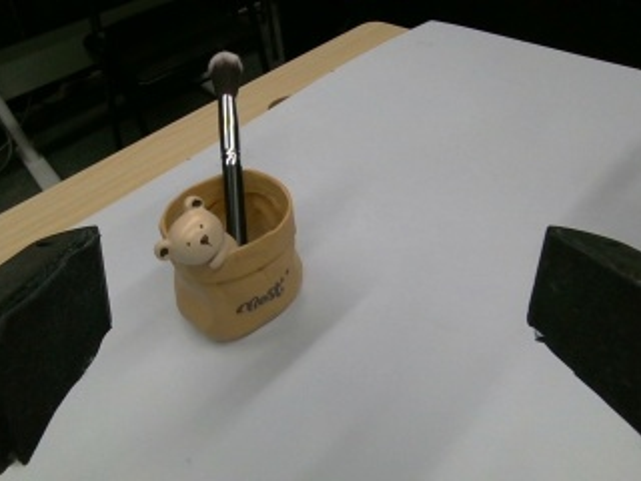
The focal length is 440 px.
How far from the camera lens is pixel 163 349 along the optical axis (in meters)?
0.272

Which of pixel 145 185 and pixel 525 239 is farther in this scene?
pixel 145 185

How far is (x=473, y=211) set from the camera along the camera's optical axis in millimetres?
344

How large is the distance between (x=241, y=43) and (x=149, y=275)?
1.026 meters

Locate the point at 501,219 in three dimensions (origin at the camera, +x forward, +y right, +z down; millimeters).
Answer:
(338, 136, -16)

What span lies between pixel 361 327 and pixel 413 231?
3.67 inches

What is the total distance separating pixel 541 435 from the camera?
232 millimetres

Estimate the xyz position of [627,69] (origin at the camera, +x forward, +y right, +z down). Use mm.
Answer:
(478, 321, -180)

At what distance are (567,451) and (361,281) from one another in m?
0.146

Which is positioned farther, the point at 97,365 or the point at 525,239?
the point at 525,239

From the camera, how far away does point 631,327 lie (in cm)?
7.5

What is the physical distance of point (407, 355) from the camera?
0.265 metres

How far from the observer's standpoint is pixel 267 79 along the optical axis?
1.798ft

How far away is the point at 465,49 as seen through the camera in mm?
526

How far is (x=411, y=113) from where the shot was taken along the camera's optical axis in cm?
43.9

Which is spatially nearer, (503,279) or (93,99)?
(503,279)

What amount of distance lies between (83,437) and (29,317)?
0.712 ft

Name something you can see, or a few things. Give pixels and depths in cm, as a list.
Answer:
- brush (229,141): 25.3 cm
